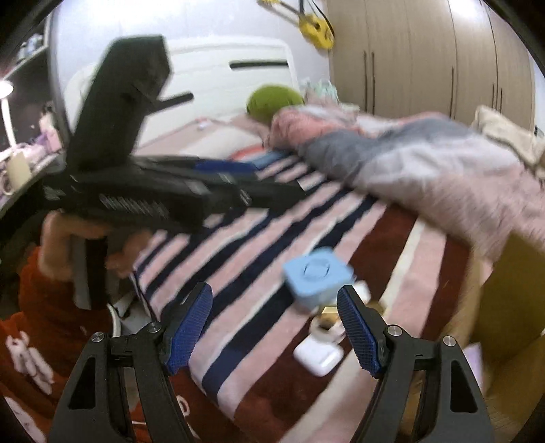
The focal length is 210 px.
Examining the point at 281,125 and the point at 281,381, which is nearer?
the point at 281,381

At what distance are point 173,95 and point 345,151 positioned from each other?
835 mm

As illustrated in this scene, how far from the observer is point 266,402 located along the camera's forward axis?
17.8 centimetres

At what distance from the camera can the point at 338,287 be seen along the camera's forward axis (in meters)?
0.24

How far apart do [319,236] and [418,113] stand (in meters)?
1.89

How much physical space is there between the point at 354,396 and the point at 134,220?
257 mm

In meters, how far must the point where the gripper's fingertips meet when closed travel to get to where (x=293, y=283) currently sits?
0.14

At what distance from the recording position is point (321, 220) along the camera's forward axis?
15.80 inches

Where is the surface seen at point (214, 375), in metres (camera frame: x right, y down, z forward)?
(-0.072, 0.181, 0.212)

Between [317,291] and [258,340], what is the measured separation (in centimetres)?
9.8

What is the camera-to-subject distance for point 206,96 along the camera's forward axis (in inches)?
34.61

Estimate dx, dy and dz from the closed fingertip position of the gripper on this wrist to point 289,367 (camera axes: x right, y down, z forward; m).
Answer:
(0.021, 0.122, 0.080)

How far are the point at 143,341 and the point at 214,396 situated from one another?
0.699ft

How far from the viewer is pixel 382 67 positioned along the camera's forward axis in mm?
1267

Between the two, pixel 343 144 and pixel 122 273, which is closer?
pixel 122 273

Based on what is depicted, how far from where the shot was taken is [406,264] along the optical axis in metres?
0.28

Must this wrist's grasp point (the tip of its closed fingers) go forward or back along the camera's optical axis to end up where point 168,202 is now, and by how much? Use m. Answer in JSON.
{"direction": "back", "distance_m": 0.051}

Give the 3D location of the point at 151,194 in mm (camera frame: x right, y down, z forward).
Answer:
(-50, -16, 77)

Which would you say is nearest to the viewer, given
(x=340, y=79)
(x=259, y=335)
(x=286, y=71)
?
(x=259, y=335)

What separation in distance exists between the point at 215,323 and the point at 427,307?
302 millimetres

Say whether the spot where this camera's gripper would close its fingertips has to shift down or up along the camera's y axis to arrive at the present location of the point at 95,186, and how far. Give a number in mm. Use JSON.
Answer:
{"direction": "up", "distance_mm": 57}

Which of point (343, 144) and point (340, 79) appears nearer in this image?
point (343, 144)

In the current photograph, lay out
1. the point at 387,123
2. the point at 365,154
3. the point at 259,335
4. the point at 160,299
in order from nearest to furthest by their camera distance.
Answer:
the point at 259,335 → the point at 160,299 → the point at 365,154 → the point at 387,123

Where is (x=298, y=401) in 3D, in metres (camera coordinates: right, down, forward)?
(0.031, 0.188, 0.174)

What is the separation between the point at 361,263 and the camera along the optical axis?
305 mm

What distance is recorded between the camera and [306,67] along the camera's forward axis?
1.40 meters

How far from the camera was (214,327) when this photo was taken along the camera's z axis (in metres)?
0.26
